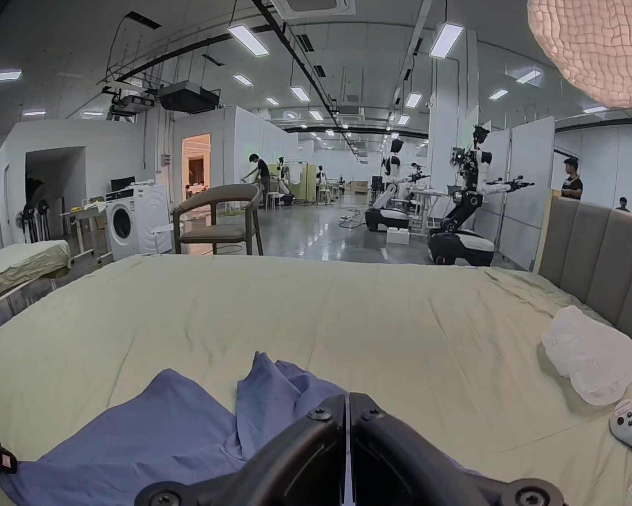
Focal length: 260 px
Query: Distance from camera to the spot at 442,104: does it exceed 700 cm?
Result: no
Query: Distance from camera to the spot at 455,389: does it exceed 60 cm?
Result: no
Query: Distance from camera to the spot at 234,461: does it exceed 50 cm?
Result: no
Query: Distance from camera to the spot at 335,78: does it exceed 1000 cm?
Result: no
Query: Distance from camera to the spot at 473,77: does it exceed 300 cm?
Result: yes
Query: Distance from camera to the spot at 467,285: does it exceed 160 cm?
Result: no
